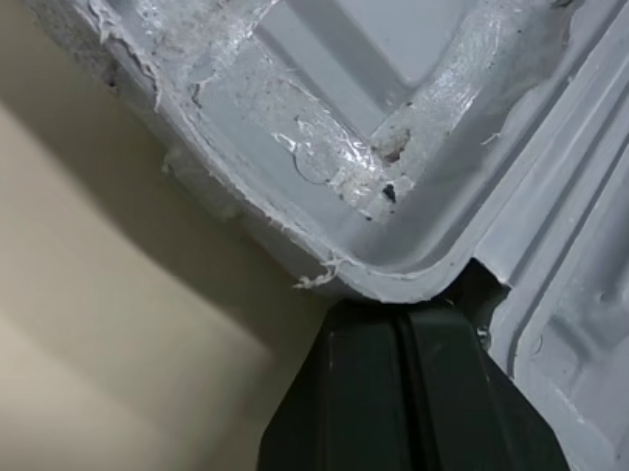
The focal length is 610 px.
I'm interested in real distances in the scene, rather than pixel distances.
Distance (the spot at (x=403, y=78), the spot at (x=177, y=129))	5 cm.
the spot at (x=134, y=310) camera distance	9 cm.
viewer distance to the spot at (x=177, y=129)	8 cm.
